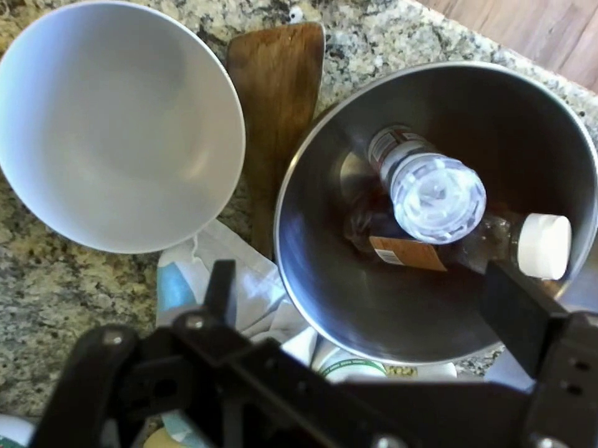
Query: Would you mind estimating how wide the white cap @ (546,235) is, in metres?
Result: 0.031 meters or so.
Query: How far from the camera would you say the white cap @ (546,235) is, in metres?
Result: Somewhere near 0.272 meters.
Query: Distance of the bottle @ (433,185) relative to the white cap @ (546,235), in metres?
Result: Just about 0.075 meters.
